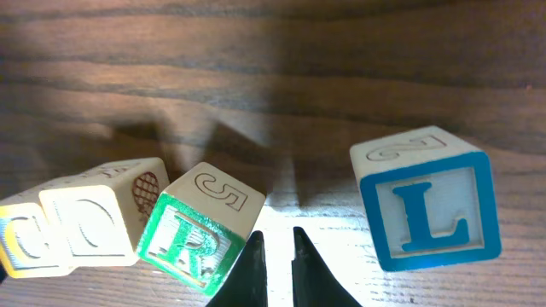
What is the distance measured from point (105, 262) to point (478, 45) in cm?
14.0

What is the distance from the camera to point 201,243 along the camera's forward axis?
0.278 ft

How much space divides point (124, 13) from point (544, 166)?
15.3 centimetres

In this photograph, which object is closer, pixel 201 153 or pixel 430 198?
pixel 430 198

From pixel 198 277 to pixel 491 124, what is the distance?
106 mm

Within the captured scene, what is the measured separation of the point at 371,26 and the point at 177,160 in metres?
0.086

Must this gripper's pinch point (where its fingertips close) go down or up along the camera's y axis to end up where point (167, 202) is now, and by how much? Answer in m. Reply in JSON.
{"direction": "up", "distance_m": 0.020}

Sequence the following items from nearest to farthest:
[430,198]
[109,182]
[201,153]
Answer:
[430,198] → [109,182] → [201,153]

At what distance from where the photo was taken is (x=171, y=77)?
4.09 inches

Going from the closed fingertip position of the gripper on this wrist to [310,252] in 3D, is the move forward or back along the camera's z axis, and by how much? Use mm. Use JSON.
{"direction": "back", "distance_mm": 20}

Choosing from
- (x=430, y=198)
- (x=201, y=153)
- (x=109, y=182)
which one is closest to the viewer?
(x=430, y=198)

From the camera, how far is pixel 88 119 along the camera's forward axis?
0.380ft

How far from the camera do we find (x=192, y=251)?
8.6cm

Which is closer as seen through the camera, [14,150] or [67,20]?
[67,20]

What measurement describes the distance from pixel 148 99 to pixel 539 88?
13.1 cm

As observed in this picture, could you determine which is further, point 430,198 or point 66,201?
point 66,201

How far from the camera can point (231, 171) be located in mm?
110

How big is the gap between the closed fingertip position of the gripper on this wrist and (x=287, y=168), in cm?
3.1

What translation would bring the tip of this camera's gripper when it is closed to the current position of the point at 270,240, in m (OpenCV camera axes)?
(0.000, 0.002, 0.021)

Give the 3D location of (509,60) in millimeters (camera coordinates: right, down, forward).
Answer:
(72, -28, 83)

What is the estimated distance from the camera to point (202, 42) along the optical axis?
0.322 ft

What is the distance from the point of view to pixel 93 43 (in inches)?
4.17

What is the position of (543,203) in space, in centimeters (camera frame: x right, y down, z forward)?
(9.1, 1.7, 9.2)

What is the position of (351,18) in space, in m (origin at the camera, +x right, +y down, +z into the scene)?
(0.026, -0.043, 0.087)

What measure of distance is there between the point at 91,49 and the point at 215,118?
0.183 feet

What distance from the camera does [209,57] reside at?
0.326 ft

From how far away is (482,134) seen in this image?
0.090 m
